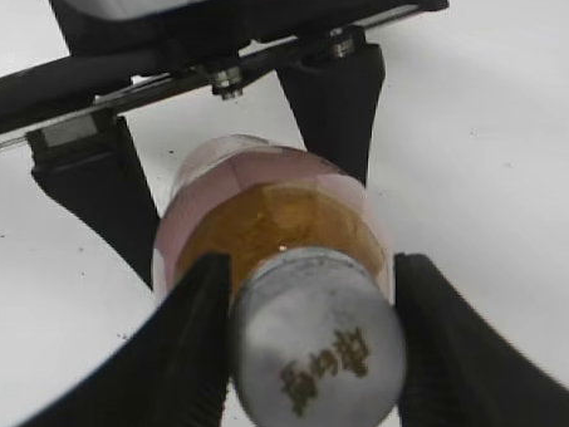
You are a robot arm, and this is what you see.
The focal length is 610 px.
Query: How far off is the surface at [476, 274] from the cap at pixel [318, 364]?
A. 15.4 in B. 10.5 in
Result: B. 10.5 in
Query: What's the z-distance of the cap at pixel [318, 364] from the camera?
A. 3.9 in B. 7.4 in
Result: A. 3.9 in
Query: Find which of the surface at [392, 5] and the surface at [334, 351] lies farther from the camera.
A. the surface at [334, 351] B. the surface at [392, 5]
Result: B. the surface at [392, 5]
Query: Say whether the surface at [476, 274] is located less than 30 in from the camera that shot this.
A. No B. Yes
Result: B. Yes
Query: The surface at [201, 313] — depth?
A. 17.2 in B. 8.1 in C. 3.8 in
Result: C. 3.8 in
Query: What distance separates the surface at [82, 156] from the surface at [189, 25]?
A. 1.8 in B. 3.8 in
Result: A. 1.8 in
Query: Which is further off, the surface at [485, 96] or the surface at [82, 156]?
A. the surface at [82, 156] B. the surface at [485, 96]
Result: B. the surface at [485, 96]
